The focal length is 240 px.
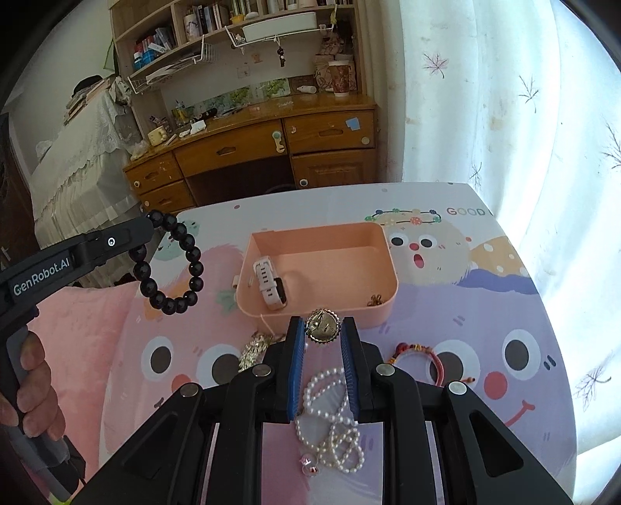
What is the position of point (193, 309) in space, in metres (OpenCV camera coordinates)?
(-0.186, 0.060, 0.308)

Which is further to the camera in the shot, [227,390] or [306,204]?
[306,204]

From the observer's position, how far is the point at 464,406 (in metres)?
0.052

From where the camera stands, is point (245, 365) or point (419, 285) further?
point (419, 285)

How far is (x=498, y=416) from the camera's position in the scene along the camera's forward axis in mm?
163

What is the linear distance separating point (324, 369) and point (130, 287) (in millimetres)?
649

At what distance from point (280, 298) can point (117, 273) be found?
1.671m

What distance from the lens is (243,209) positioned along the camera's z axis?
447 mm

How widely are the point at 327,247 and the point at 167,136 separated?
1128mm

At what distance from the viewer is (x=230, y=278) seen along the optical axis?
33.6 cm

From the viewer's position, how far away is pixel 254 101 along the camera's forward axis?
1089 mm

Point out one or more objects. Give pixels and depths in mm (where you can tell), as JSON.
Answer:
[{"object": "pearl necklace", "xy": [334, 424]}, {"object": "red cord bracelet", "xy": [427, 357]}, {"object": "round gold brooch", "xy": [323, 330], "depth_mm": 128}, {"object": "gold bracelet", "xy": [254, 348]}, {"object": "small red pendant", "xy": [309, 464], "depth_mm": 172}, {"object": "curtain", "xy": [505, 117]}]

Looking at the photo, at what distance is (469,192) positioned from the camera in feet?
1.335

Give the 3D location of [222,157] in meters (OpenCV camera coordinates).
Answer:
(-0.404, -0.447, 0.839)

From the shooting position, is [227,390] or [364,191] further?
[364,191]

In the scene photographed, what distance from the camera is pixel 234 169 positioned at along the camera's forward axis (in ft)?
3.521

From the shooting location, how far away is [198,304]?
313 millimetres

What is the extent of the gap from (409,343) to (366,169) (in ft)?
2.699
